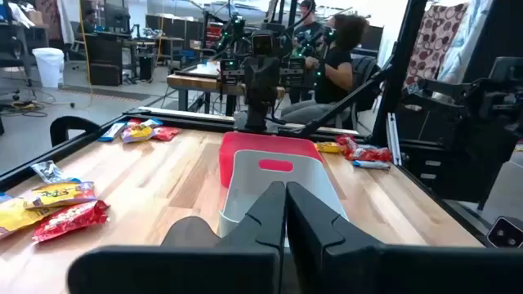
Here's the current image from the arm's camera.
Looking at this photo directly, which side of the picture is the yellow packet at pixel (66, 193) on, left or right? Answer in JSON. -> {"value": "left"}
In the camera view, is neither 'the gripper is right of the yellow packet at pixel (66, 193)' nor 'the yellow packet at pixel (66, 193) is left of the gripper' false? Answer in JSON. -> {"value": "yes"}
